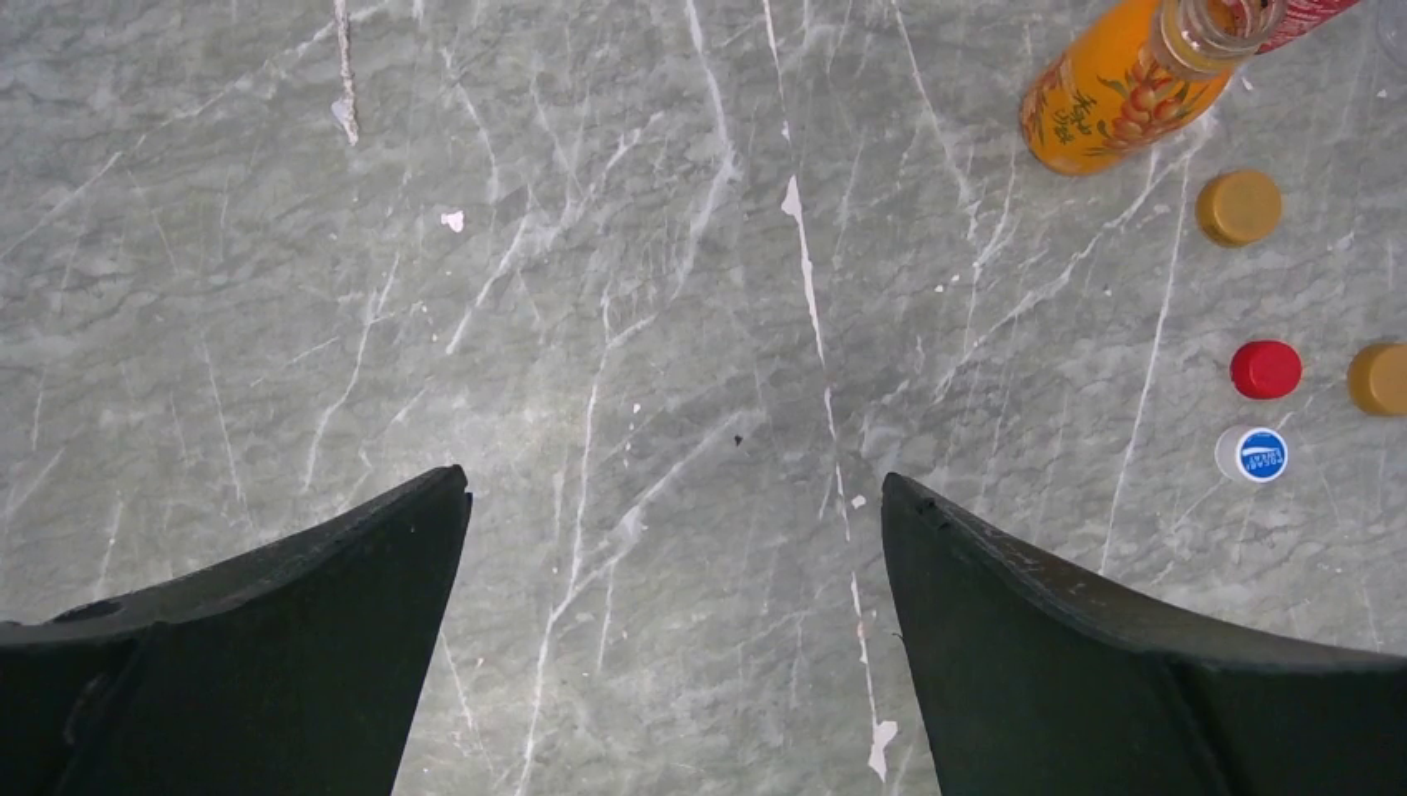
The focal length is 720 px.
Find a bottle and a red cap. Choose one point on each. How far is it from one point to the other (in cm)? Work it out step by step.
Bottle: pixel (1140, 73), depth ≈ 30.1 cm
Red cap: pixel (1268, 368), depth ≈ 37.9 cm
Offset in the image plane ≈ 16.9 cm
Depth offset = 37.9 - 30.1 = 7.8 cm
Total distance = √(offset in the image plane² + depth offset²) = √(16.9² + 7.8²) = 18.6 cm
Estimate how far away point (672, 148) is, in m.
0.378
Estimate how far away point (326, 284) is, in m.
0.371
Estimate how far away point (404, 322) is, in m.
0.373
